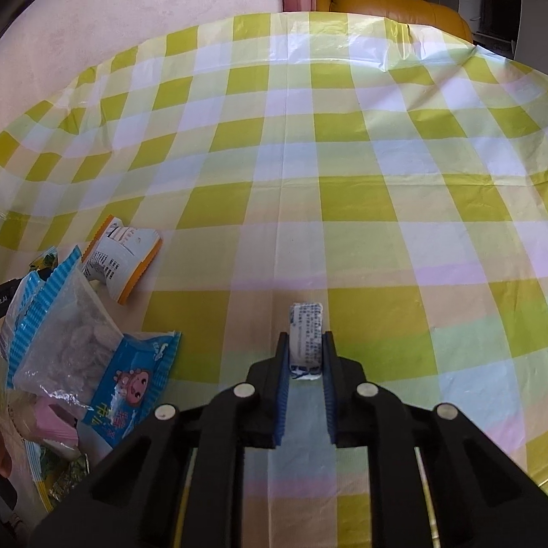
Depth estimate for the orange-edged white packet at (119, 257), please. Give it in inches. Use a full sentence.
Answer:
The z-distance from the camera to the orange-edged white packet at (119, 257) is 5.5 inches.
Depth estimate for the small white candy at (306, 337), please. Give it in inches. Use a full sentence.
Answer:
The z-distance from the camera to the small white candy at (306, 337) is 4.4 inches.
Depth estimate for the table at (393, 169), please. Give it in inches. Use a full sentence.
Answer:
The z-distance from the camera to the table at (393, 169) is 8.2 inches.
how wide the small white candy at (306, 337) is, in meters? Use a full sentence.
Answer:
The span of the small white candy at (306, 337) from edge to edge is 0.014 meters.
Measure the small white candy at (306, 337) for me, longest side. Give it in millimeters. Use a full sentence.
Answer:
Lengthwise, the small white candy at (306, 337) comes in at around 35 millimeters.
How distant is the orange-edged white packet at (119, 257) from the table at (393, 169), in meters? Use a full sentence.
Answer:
The Euclidean distance from the table at (393, 169) to the orange-edged white packet at (119, 257) measures 0.229 meters.
